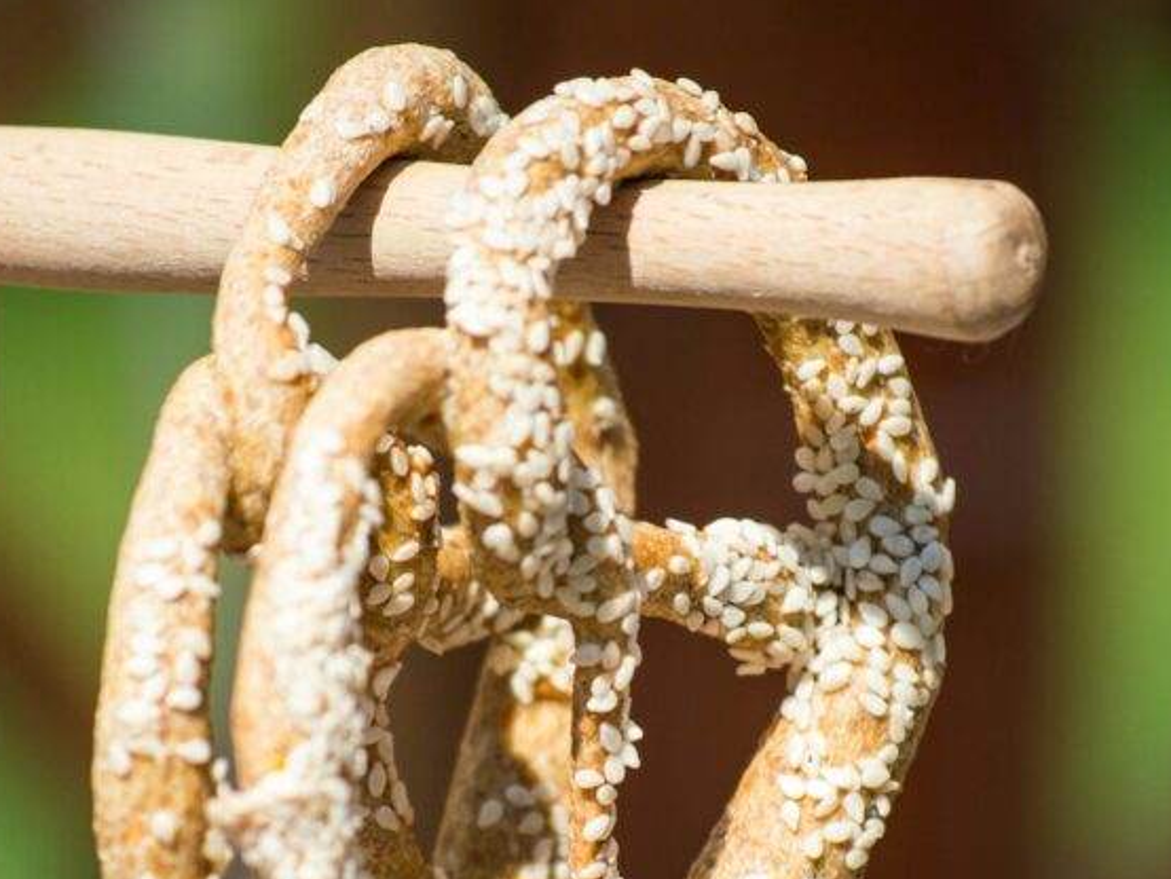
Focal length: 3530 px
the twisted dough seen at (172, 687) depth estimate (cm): 30
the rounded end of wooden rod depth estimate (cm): 30
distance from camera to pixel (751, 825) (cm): 34
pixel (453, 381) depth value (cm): 31
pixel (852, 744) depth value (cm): 34
